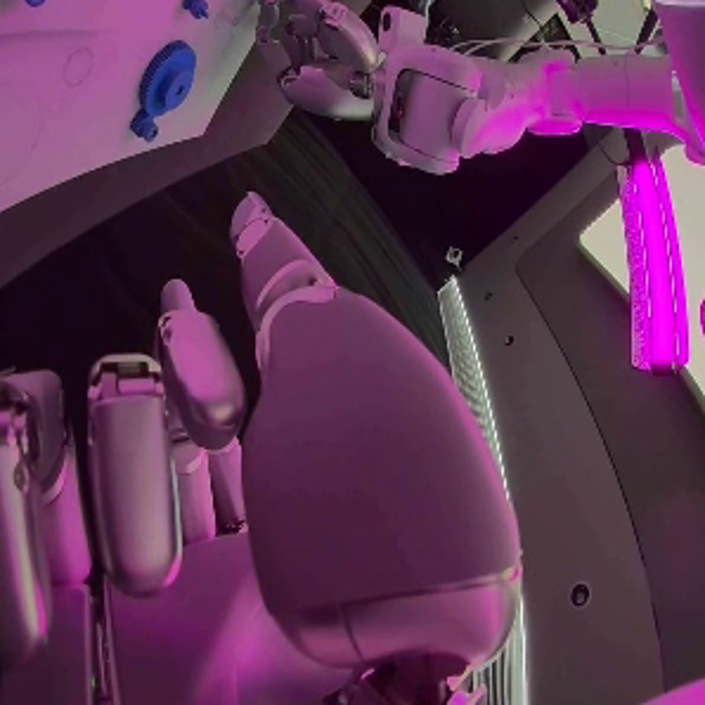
- Camera distance of pixel <502, 261>? Report lengths in feet. A rough figure will do.
- About 9 ft from the camera.
- depth of pixel <462, 218>
Report lengths in feet. A rough figure will do.
- Around 9 ft.
- Estimate the camera's range to pixel <443, 308>. Report lengths in feet. A rough figure will do.
- About 9 ft from the camera.
- Next: depth of pixel <434, 273> minus depth of pixel <34, 192>. Report lengths in feet. A rough figure will do.
- Pixel <434, 273> is 9 ft farther back.
- In this picture, how far from the camera is pixel <502, 346>? Report lengths in feet. A rough figure will do.
- The camera is 7 ft from pixel <502, 346>.
- i need the depth for pixel <519, 457>
Report lengths in feet. A rough figure will do.
- Pixel <519, 457> sits about 6 ft away.
